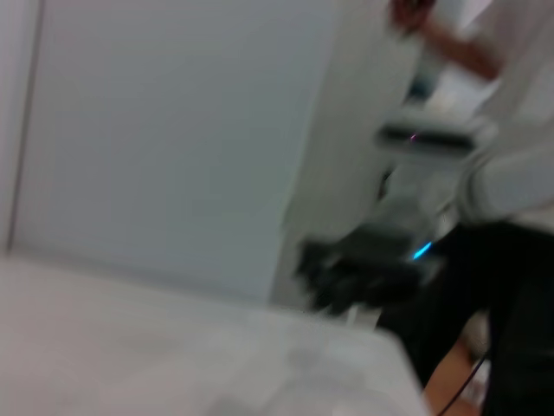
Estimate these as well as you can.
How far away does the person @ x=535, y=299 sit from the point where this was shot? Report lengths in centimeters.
89.9 cm
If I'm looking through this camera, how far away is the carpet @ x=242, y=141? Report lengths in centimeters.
No carpet visible
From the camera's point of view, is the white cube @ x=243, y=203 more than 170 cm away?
Not found
